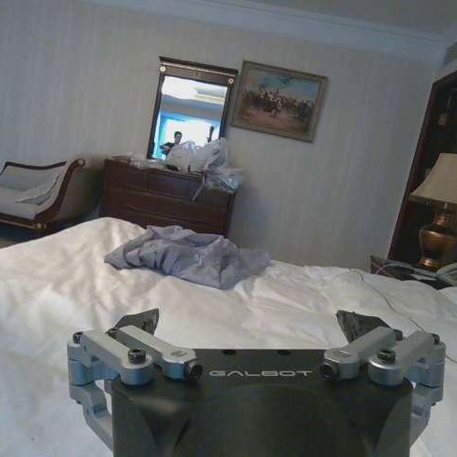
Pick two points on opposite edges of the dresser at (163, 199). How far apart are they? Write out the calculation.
Real span: about 112.9 cm
Edges: (103, 188), (230, 211)
Span in pixels = sqrt((230 - 103)^2 + (211 - 188)^2) = 129 px
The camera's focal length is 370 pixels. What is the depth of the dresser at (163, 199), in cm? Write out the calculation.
Distance from the camera = focal length * real span / span in pixels = 370 * 112.9 / 129 = 323.8 cm
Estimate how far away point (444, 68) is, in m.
3.248
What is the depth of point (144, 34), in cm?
353.1
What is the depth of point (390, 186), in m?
3.571
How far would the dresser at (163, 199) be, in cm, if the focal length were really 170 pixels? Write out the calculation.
Distance from the camera = focal length * real span / span in pixels = 170 * 112.9 / 129 = 148.8 cm
